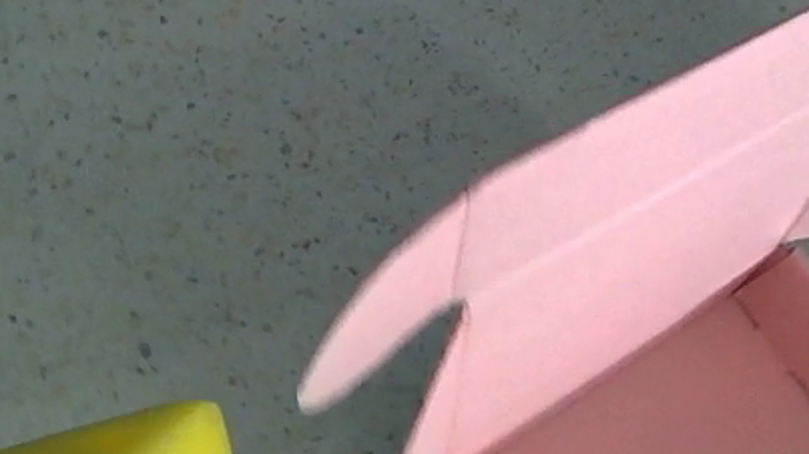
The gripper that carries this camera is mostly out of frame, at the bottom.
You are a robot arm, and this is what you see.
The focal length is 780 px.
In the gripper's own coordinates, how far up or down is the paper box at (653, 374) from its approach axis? Down 13.2 centimeters.
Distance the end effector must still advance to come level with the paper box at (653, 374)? Roughly 15.7 centimeters.
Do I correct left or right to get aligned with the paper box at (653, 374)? Right.
